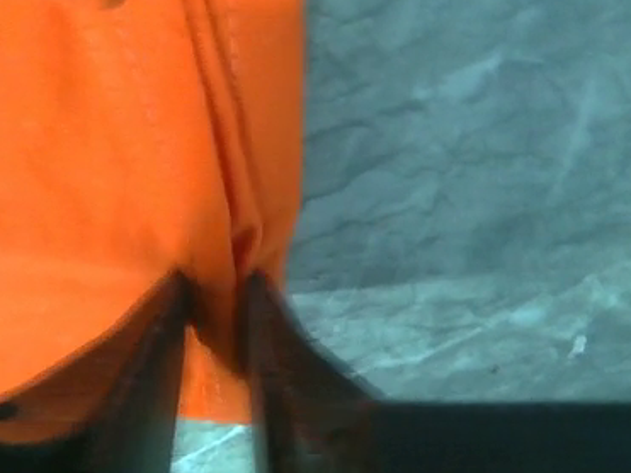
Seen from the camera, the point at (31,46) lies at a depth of 111 millimetres.
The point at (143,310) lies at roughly 116 millimetres from the camera.
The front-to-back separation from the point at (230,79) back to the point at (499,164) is 24 millimetres.
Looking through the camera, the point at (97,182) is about 127 millimetres away.
